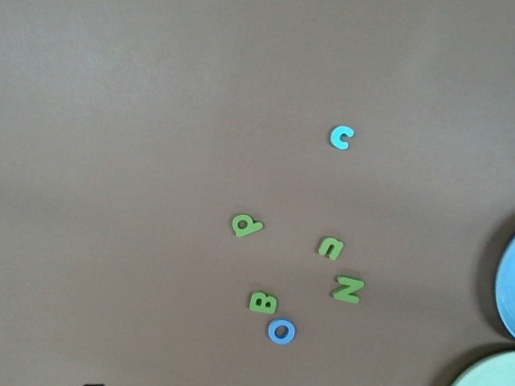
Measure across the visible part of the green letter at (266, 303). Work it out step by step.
Physical size: about 3.4 cm
Edge pixels: (249, 299), (277, 306)
Size in the image = sqrt((277 - 249)^2 + (306 - 299)^2) = 29 px
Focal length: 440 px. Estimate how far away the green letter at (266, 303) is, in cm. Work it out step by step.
Distance from the camera = focal length * physical size / size in the image = 440 * 3.4 / 29 = 51.6 cm
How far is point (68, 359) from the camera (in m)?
0.546
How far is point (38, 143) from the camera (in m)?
0.475
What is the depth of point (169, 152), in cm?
48.3
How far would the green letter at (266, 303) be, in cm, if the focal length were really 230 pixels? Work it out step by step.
Distance from the camera = focal length * physical size / size in the image = 230 * 3.4 / 29 = 27.0 cm
